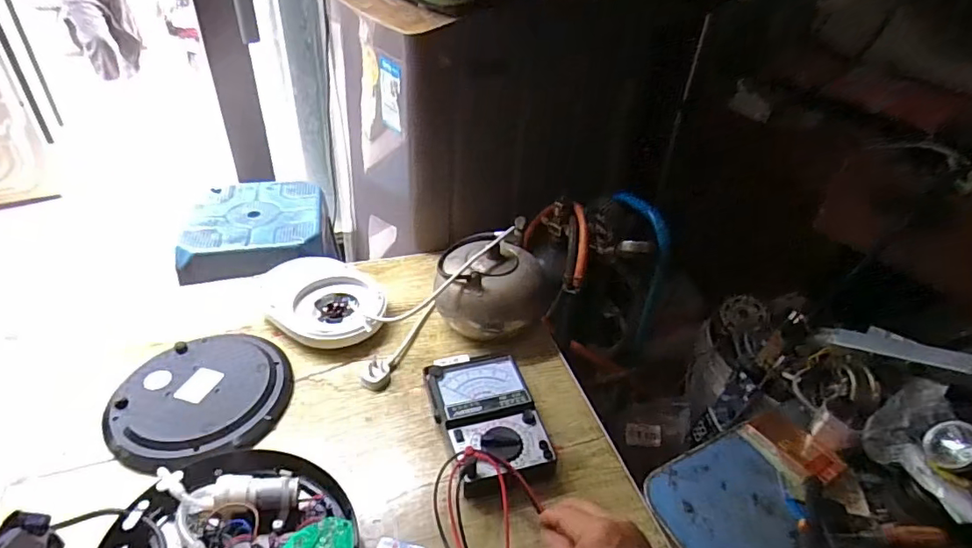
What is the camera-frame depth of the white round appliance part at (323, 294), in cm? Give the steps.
Opposite edges: (262, 302), (387, 302)
Actual span across the view ≈ 18.9 cm
Span in the image = 387 − 262 = 125 px
Focal length ≈ 530 px
Distance = focal length × actual span ÷ span in the image = 530 × 18.9 ÷ 125 = 80.1 cm
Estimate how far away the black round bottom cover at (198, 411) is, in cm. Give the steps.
Opposite edges: (102, 427), (293, 373)
Actual span across the view ≈ 24.8 cm
Span in the image = √((293 − 102)² + (427 − 373)²) = 198 px
Distance = focal length × actual span ÷ span in the image = 530 × 24.8 ÷ 198 = 66.4 cm
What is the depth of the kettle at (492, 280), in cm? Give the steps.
Opposite edges: (433, 285), (549, 285)
Actual span across the view ≈ 17.5 cm
Span in the image = 549 − 433 = 116 px
Distance = focal length × actual span ÷ span in the image = 530 × 17.5 ÷ 116 = 80.0 cm
